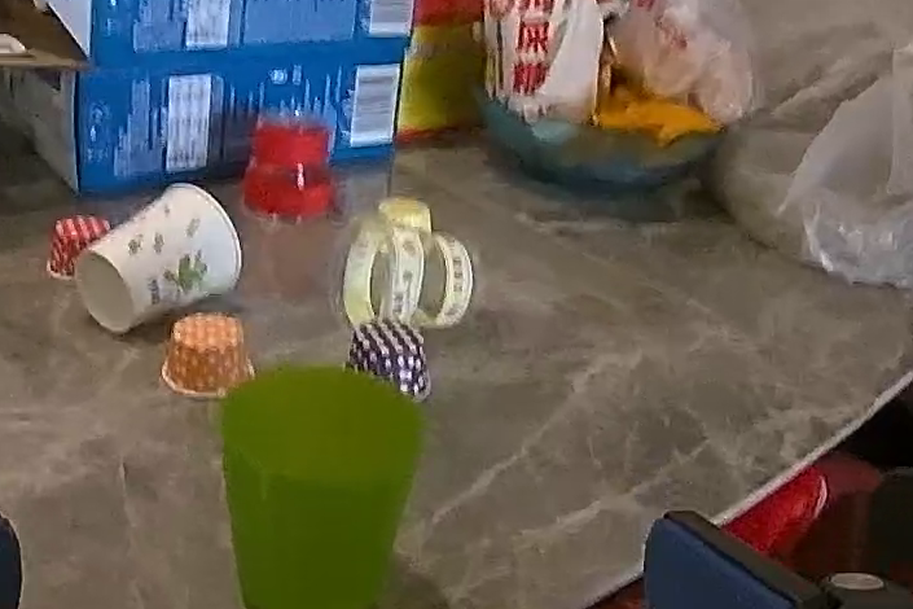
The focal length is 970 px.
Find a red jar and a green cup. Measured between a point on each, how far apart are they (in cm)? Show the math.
Red jar: pixel (290, 148), depth ≈ 68.5 cm
Green cup: pixel (319, 446), depth ≈ 33.8 cm
Difference across the image ≈ 16.0 cm
Depth difference = 68.5 - 33.8 = 34.7 cm
Straight-line distance = √(difference across the image² + depth difference²) = √(16.0² + 34.7²) = 38.2 cm
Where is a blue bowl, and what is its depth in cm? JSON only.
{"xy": [592, 160], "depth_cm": 76.4}
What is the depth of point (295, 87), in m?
0.777
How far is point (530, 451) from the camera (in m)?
0.457
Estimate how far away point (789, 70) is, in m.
0.797
